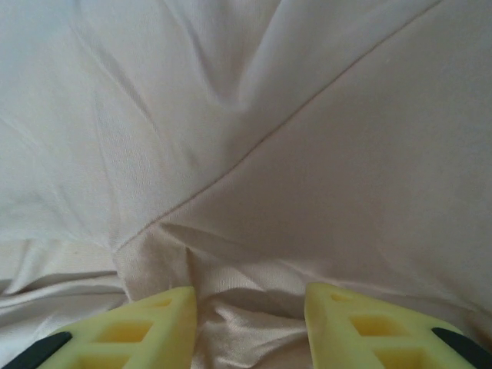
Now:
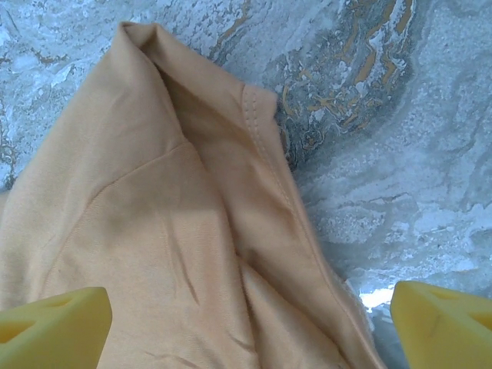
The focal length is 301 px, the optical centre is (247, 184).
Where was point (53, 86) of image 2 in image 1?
out of view
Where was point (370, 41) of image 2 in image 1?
out of view
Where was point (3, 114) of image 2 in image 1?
out of view
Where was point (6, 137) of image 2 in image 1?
out of view
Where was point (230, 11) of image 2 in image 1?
out of view
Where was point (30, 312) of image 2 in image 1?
on the gripper
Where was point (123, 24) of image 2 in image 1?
out of view
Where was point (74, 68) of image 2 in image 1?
out of view
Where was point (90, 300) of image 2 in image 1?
on the gripper
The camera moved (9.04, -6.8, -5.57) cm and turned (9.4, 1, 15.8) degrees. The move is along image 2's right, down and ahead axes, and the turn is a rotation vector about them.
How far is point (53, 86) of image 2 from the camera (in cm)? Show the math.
Match in image 1: out of view, so can't triangulate
Estimated depth ≈ 14.7 cm
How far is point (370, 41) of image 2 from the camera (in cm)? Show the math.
Match in image 1: out of view, so can't triangulate
Estimated depth ≈ 12.1 cm
